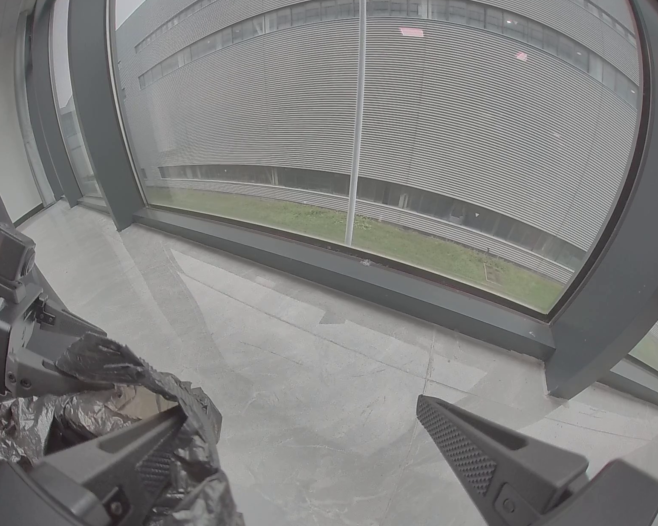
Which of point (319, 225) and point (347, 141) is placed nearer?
point (347, 141)

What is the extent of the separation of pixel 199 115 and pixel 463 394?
0.835m

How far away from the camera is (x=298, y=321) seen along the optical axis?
39.8cm

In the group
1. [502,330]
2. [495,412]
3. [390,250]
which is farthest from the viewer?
[390,250]

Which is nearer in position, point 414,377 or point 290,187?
point 414,377

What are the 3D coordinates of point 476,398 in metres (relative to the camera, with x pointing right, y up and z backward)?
(0.243, -0.206, -0.283)

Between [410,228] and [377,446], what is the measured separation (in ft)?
1.234

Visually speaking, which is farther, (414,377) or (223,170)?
(223,170)

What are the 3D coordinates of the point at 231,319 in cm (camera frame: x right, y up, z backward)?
(-18.7, -10.7, -39.1)

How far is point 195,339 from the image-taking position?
1.137ft

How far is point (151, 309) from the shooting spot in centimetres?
39.2

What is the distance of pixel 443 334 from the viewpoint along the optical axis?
0.383 meters

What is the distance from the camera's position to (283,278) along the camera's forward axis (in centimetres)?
49.0

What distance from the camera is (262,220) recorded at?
0.576m

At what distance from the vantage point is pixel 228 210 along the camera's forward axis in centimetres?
61.2

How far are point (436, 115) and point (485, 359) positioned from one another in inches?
16.69

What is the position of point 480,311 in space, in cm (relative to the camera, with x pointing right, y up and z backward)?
(29.1, -8.5, -37.4)

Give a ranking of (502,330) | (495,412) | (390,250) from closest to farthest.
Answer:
(495,412), (502,330), (390,250)

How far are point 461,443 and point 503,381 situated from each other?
387 millimetres

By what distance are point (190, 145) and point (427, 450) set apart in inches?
33.93

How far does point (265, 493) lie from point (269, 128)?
0.628 meters

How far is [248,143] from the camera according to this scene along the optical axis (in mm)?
476

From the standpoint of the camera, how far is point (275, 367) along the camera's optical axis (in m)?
0.319
